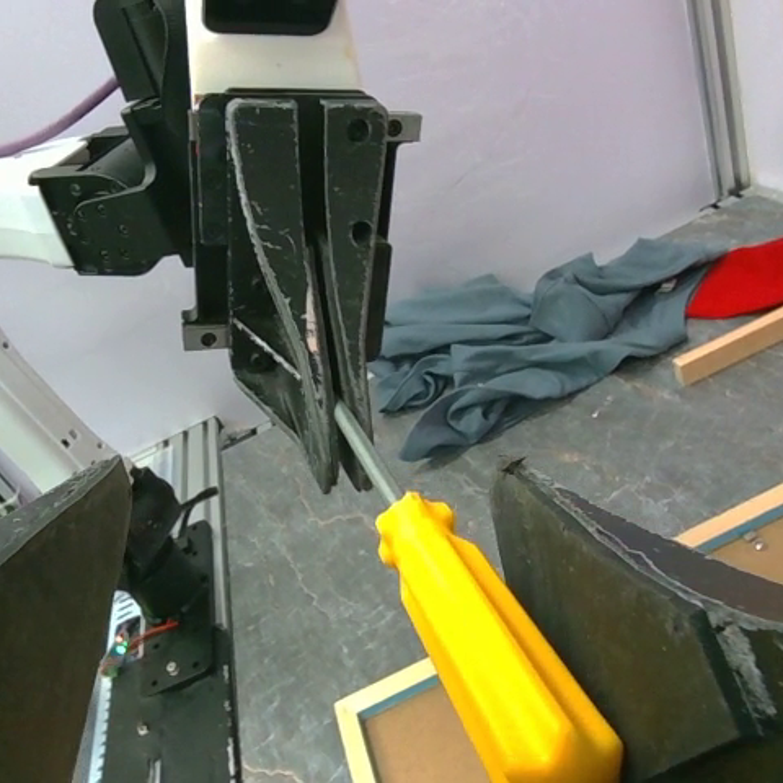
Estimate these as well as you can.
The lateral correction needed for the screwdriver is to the right.
